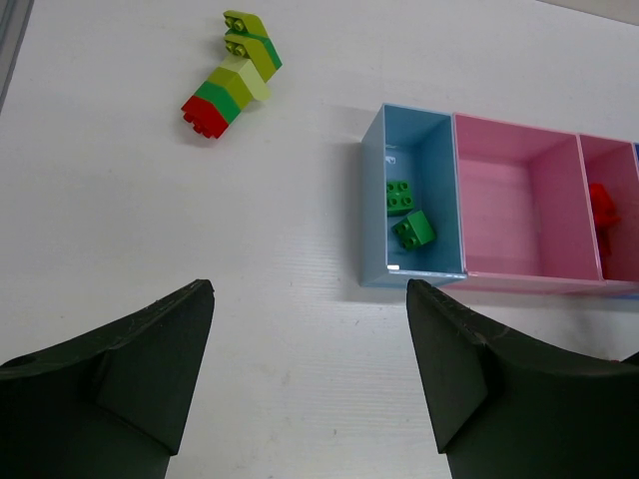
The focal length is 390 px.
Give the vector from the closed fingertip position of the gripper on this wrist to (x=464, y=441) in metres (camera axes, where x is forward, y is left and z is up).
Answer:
(-0.060, -0.039, -0.029)

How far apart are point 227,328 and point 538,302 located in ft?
1.11

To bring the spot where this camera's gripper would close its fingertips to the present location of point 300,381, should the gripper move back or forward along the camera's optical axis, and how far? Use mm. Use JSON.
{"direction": "forward", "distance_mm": 206}

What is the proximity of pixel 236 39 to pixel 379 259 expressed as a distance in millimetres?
252

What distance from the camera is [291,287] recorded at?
0.38 metres

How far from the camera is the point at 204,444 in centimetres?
32.5

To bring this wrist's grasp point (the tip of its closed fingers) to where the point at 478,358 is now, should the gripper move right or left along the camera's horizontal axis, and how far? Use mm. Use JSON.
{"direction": "right", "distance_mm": 38}

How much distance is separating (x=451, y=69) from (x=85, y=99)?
0.42m

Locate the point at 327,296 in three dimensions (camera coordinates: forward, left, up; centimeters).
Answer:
(38.2, -0.5, -5.1)

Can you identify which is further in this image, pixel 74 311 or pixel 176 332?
pixel 74 311

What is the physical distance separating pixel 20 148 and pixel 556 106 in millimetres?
621

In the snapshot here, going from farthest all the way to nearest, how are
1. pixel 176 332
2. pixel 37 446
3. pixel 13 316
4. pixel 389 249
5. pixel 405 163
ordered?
pixel 405 163 → pixel 389 249 → pixel 13 316 → pixel 176 332 → pixel 37 446

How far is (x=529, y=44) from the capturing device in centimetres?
53.8

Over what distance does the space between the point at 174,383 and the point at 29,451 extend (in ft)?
0.17

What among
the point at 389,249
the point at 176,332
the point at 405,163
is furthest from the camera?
the point at 405,163

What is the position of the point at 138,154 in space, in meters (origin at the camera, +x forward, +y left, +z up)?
(0.376, 0.179, 0.088)

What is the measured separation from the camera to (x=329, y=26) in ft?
1.54

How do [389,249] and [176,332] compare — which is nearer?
[176,332]

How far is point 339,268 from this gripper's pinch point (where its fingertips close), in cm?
24.4

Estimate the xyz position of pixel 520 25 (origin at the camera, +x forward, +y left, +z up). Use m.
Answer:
(0.545, -0.280, 0.310)

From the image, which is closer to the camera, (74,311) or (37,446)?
(37,446)

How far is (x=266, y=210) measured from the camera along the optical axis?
39.1 centimetres

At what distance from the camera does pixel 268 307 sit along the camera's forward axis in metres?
0.37

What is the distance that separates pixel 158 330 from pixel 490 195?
0.43 metres

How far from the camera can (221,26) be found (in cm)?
43.4

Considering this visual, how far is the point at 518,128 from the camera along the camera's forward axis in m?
0.41

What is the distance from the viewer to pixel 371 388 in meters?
0.37
